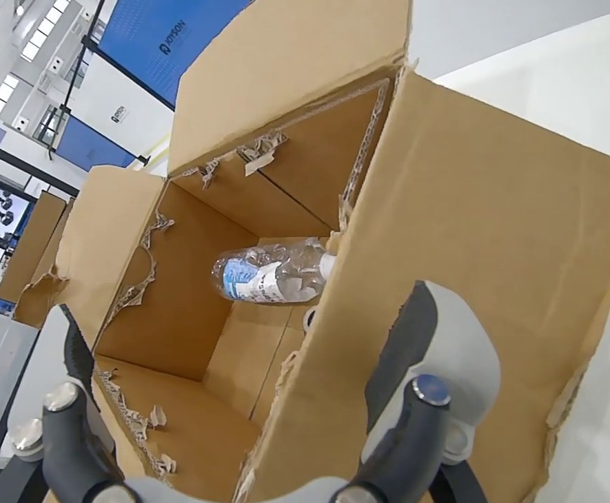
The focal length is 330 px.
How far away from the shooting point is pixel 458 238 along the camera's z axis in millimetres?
171

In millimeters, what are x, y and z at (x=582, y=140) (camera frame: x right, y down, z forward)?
(199, -79, 260)

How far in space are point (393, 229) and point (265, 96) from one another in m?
0.15

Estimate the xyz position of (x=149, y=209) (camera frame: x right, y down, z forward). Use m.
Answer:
(-0.177, -0.045, 0.364)

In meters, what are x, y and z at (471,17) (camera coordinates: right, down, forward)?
(0.636, -0.888, 1.356)

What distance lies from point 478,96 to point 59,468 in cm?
40.1

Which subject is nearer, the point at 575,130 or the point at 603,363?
the point at 603,363

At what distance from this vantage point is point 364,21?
19.4cm

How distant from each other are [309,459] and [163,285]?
0.957 ft

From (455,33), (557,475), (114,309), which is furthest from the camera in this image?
(455,33)

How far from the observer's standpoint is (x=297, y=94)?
223mm

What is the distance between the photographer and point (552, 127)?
0.28 meters

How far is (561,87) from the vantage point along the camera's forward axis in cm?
28.8

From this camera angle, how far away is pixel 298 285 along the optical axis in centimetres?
31.6

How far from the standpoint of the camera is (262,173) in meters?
0.31

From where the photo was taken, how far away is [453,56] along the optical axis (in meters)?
1.34

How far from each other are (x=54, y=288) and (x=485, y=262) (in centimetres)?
43.7

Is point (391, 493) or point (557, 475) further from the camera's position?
point (557, 475)

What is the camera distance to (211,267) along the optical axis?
1.375 ft

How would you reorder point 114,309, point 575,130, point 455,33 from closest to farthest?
point 575,130
point 114,309
point 455,33

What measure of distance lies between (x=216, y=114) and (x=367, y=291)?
229 millimetres

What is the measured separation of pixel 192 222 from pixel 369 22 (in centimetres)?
28.7

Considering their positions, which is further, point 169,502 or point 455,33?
point 455,33
